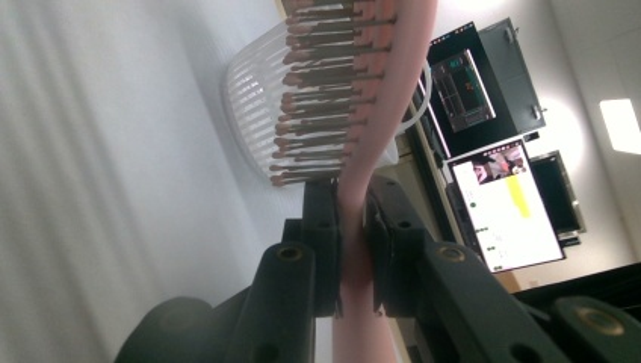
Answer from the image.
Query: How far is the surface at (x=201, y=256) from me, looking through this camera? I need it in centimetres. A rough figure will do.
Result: Somewhere near 18 centimetres.
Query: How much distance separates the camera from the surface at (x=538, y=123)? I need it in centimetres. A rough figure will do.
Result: That's 346 centimetres.
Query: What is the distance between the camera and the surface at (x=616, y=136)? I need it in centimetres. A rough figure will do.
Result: About 311 centimetres from the camera.
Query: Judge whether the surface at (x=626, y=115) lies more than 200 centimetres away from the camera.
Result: yes
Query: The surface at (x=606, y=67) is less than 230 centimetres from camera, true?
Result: no
